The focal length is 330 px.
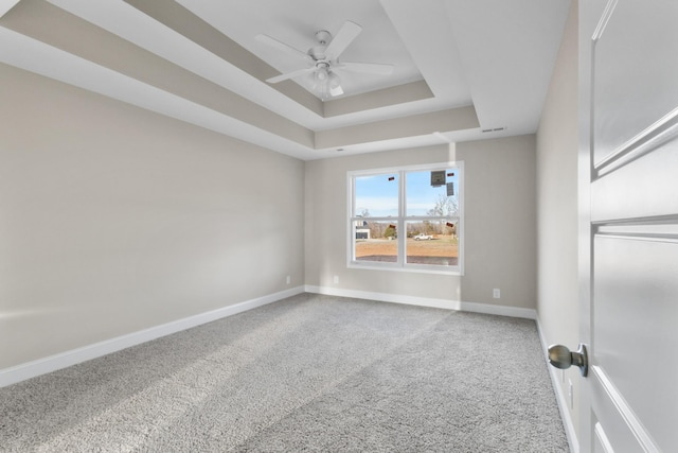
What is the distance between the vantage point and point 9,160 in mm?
2521

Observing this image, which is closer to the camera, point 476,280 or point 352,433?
point 352,433

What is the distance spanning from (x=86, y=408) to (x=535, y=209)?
4775 millimetres

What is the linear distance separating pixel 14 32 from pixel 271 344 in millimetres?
3047

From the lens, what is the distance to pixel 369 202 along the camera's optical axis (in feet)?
18.0

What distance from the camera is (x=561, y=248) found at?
2168mm

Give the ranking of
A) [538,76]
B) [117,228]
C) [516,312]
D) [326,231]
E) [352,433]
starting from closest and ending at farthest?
[352,433]
[538,76]
[117,228]
[516,312]
[326,231]

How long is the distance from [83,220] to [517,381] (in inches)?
152

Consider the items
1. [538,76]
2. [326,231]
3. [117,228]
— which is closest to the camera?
[538,76]

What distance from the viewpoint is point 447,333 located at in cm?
368

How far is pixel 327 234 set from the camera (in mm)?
5680

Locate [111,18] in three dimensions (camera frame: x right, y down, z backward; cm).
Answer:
(-160, -146, -234)

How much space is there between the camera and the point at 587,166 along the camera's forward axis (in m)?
0.76

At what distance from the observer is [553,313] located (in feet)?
8.39

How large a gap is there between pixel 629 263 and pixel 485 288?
4.34 meters

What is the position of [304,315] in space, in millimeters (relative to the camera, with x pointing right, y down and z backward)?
(-454, 1173, -4387)

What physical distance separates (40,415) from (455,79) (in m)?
4.22

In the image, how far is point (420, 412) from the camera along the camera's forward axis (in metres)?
2.16

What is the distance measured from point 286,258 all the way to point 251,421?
3455 mm

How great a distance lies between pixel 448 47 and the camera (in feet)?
8.84

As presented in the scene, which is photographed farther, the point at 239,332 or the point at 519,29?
the point at 239,332

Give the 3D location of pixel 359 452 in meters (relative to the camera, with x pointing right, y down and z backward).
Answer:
(0.11, 1.21, -1.79)

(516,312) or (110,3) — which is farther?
(516,312)
